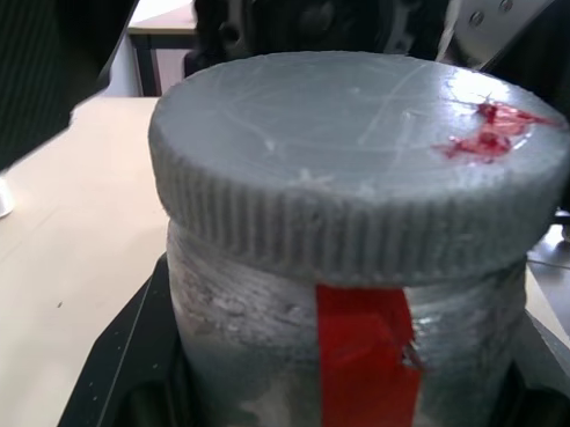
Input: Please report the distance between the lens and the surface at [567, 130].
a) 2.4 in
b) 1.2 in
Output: a) 2.4 in
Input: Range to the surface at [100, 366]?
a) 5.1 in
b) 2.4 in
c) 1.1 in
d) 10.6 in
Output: b) 2.4 in
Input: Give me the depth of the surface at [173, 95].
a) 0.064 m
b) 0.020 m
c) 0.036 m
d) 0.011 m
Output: a) 0.064 m
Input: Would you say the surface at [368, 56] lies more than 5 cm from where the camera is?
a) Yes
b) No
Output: a) Yes
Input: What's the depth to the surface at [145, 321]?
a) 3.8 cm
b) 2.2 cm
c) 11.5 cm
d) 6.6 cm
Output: d) 6.6 cm
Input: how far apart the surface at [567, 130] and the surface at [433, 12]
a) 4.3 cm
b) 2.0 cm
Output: a) 4.3 cm
